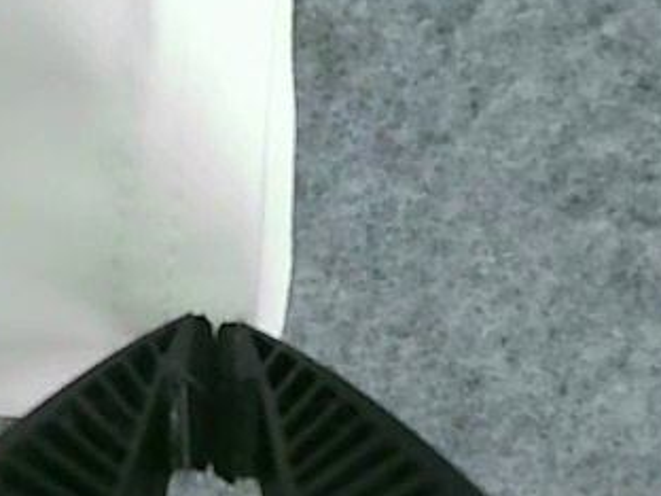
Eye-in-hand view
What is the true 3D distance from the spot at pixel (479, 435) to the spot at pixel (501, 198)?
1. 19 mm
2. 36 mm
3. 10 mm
2. 36 mm
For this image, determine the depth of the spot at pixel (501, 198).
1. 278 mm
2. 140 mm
2. 140 mm
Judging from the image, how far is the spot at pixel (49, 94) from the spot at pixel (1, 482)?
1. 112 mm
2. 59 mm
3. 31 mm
2. 59 mm
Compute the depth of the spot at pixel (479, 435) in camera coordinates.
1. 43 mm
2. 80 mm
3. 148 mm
3. 148 mm
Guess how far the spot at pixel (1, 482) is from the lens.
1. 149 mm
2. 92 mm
2. 92 mm
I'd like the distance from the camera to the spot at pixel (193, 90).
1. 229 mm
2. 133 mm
2. 133 mm
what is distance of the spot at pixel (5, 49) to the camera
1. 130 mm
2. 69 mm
1. 130 mm
